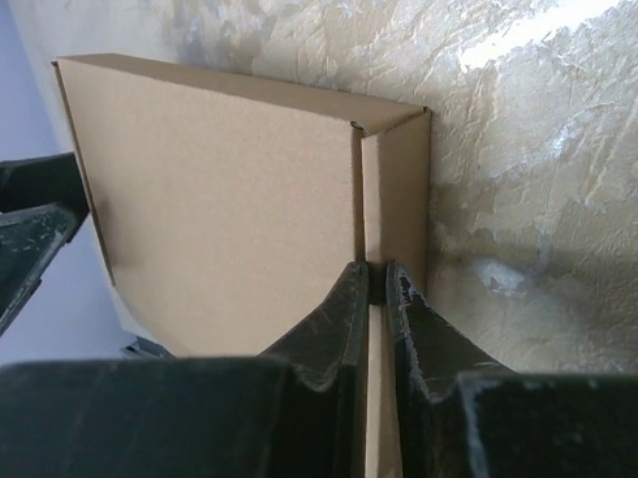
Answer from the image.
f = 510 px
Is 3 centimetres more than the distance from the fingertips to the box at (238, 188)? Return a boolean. false
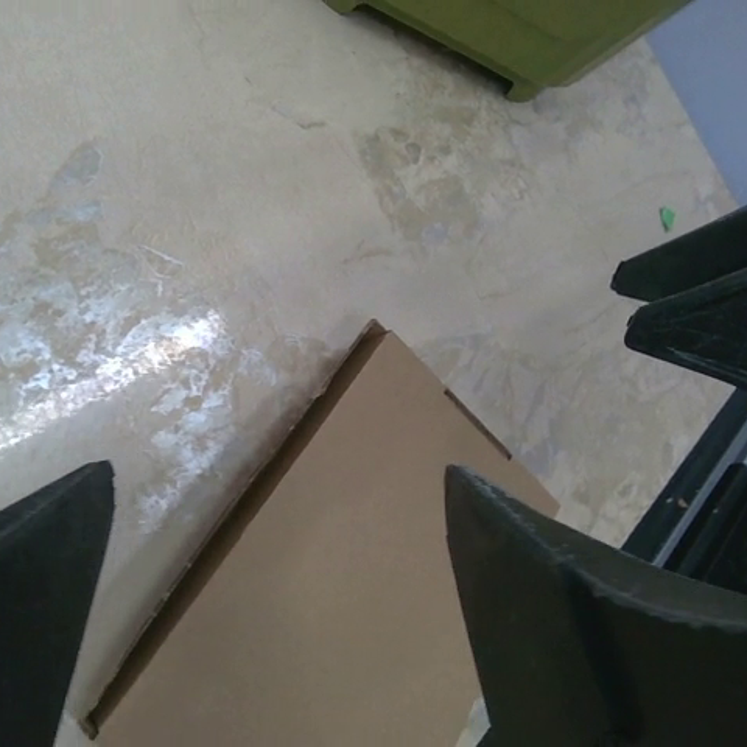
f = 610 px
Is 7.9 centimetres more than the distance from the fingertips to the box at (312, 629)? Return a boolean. false
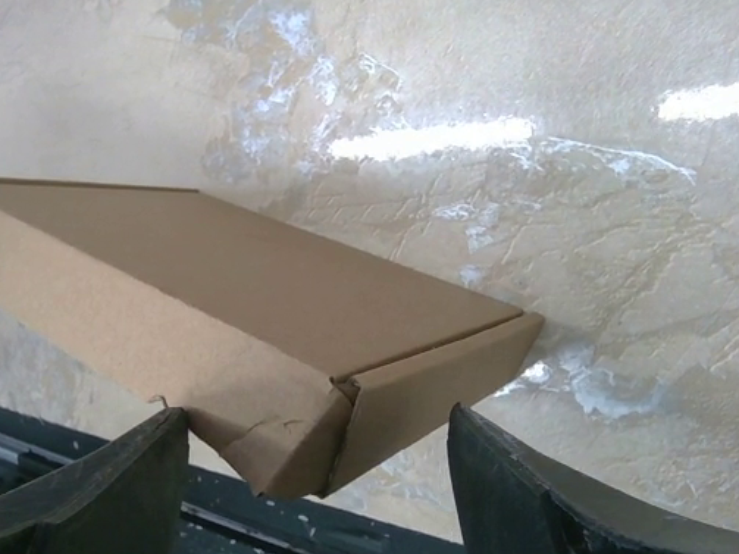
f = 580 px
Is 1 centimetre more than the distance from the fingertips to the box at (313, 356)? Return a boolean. false
